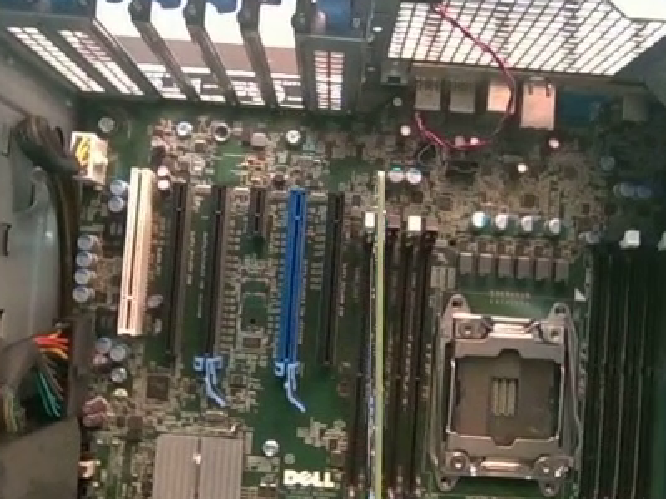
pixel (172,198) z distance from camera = 0.349 m
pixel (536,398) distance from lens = 0.342 m
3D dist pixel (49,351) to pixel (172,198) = 0.098 m
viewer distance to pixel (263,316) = 0.347 m
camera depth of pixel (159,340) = 0.346 m
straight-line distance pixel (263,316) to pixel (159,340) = 0.057 m
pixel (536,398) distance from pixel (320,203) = 0.154 m
